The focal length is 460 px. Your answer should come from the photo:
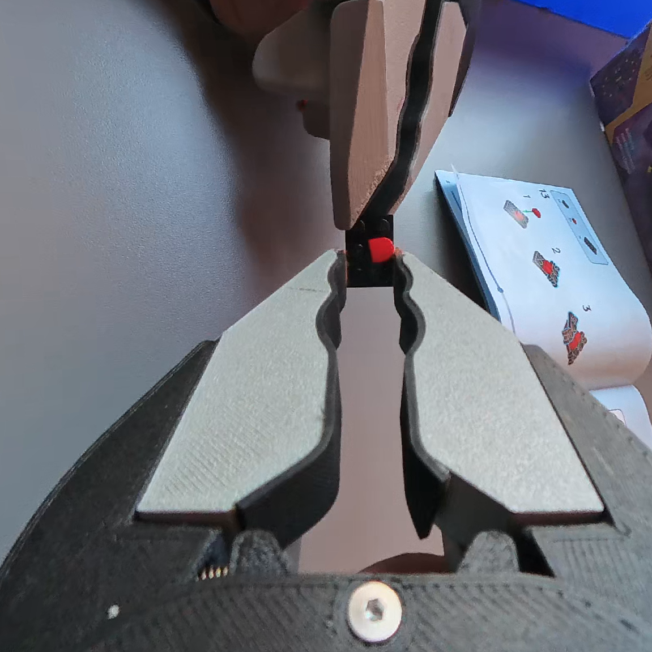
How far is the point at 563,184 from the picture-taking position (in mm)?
273

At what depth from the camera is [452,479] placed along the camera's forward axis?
0.223 ft

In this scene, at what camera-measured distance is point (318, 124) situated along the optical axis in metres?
0.183

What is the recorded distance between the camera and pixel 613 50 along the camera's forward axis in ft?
1.113

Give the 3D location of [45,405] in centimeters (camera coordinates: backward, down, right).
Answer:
(-16.1, 2.5, -8.9)

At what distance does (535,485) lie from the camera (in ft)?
0.217

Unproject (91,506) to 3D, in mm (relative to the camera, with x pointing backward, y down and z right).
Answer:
(-69, 25, -32)

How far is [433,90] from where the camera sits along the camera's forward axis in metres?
0.154

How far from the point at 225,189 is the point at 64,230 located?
0.062m

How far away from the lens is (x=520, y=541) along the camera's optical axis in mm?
62

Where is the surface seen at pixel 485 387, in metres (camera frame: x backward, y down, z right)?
(-0.083, 0.011, 0.030)

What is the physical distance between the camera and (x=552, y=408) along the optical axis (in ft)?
0.254

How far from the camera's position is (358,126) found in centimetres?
13.2

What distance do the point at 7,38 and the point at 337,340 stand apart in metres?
0.185

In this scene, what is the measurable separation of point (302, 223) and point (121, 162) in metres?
0.076
